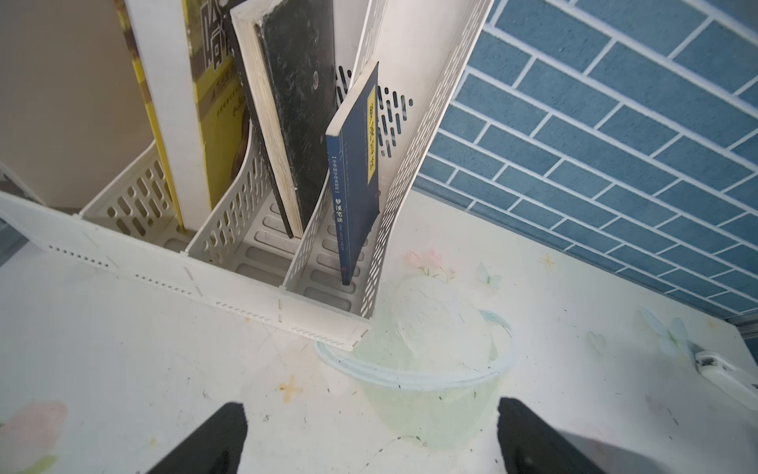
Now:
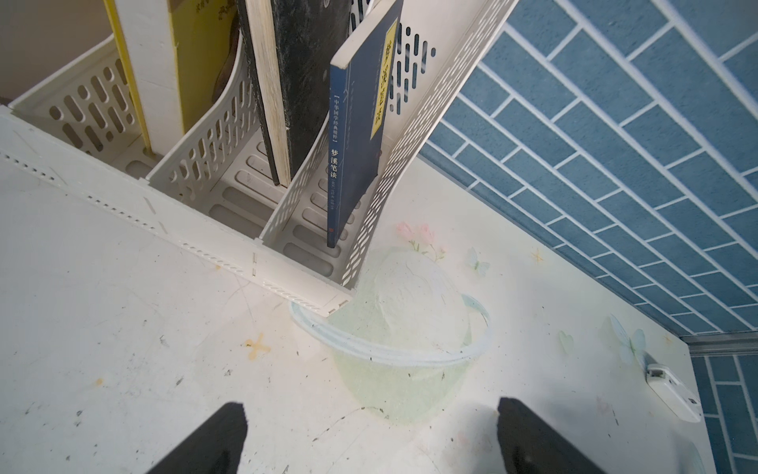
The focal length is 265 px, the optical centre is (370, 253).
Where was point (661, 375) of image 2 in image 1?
[712, 362]
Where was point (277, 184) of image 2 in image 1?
[291, 236]
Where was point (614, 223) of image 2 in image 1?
[617, 216]
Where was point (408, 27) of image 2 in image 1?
[385, 88]
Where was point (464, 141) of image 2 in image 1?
[454, 168]
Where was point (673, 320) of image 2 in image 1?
[711, 302]
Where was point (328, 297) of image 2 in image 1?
[349, 330]
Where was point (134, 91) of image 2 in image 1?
[170, 182]
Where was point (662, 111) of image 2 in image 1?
[630, 109]
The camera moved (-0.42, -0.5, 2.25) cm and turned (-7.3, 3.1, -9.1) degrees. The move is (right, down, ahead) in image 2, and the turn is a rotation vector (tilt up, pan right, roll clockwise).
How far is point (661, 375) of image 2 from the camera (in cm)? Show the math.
Match in image 1: (712, 362)
Lens distortion: small, but non-square pixels can throw off triangulation
Estimated depth ≈ 46.7 cm
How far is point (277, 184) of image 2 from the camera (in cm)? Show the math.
Match in image 1: (291, 236)
Lens distortion: small
Without the rotation = (291, 236) rotated by (7.3, -3.1, 9.1) degrees = (280, 187)
Disparity in x = 280 - 277 = 3 px, too small to triangulate
Estimated depth ≈ 30.5 cm
